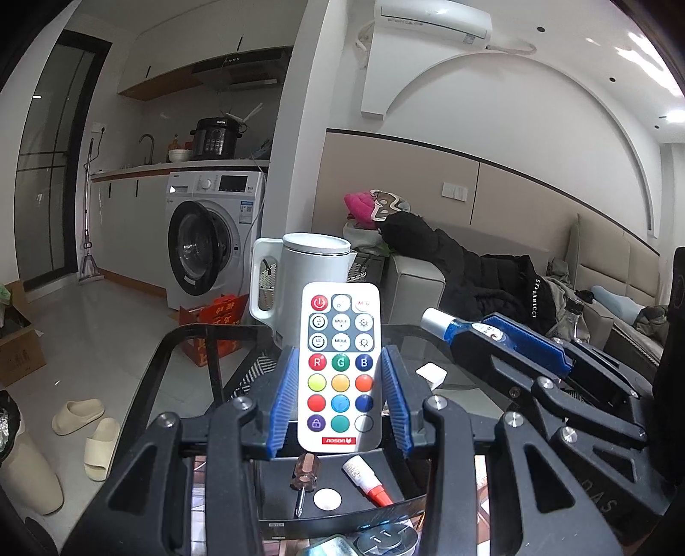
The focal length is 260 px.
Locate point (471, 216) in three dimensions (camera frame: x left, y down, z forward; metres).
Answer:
(-0.853, -0.445, 1.540)

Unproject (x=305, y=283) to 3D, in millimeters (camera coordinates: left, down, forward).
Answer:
(64, -1, 462)

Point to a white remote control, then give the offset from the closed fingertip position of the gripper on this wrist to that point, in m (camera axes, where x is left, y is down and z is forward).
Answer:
(341,372), offset (0.000, 0.006, -0.015)

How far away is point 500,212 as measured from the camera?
1.495 m

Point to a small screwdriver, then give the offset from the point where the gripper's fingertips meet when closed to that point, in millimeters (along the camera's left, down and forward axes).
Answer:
(301, 474), offset (42, 170, 95)

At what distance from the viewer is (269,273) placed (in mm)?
1091

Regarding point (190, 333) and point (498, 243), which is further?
point (498, 243)

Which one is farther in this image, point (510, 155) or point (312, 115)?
point (510, 155)

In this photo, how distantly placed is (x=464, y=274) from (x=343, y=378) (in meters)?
1.203

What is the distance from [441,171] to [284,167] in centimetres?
100.2

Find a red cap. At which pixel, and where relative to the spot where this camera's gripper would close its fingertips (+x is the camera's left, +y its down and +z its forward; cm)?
(380, 495), offset (-4.3, 19.4, 8.3)

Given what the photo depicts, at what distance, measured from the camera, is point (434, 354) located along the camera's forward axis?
57.7 centimetres

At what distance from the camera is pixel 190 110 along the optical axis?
5.041 feet

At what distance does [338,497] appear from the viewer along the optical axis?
0.214 metres

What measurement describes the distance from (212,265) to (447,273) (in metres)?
1.057

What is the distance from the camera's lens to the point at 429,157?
4.871 ft

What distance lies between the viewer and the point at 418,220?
1.201 meters

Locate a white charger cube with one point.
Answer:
(431, 374)

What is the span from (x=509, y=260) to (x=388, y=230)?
672mm

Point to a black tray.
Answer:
[342, 509]

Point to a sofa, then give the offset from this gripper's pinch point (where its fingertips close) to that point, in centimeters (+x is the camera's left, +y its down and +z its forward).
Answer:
(417, 286), offset (-27.5, -2.6, 79.4)

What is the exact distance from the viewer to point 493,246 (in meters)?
1.547

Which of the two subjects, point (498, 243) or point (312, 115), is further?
point (498, 243)
